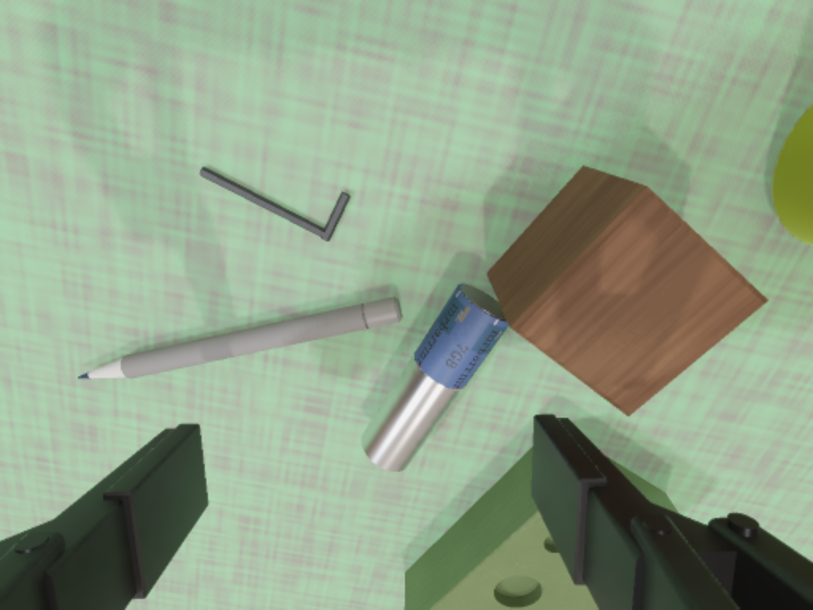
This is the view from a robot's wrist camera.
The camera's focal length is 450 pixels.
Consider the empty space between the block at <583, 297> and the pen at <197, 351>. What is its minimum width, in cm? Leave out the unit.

3

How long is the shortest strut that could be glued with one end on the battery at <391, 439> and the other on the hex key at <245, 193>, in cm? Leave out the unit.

4

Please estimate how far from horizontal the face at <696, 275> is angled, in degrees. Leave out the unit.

0

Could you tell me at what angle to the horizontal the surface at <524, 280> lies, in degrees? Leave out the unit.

90

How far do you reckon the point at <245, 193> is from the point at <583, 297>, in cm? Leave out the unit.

10

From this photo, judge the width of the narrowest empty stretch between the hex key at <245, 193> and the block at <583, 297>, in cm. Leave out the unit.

5

